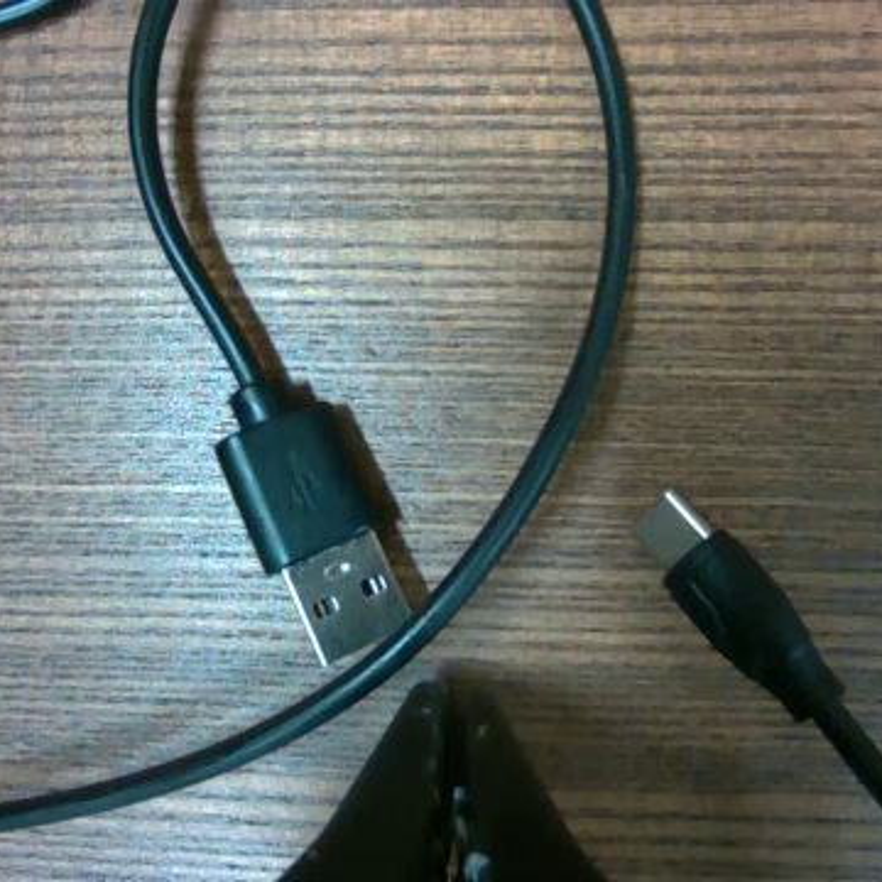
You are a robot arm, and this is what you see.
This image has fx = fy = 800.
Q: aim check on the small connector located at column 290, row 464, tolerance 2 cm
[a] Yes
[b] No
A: b
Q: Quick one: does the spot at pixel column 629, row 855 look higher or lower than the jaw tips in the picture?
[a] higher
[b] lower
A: b
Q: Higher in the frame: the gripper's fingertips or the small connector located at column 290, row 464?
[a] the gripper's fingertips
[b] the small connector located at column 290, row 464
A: b
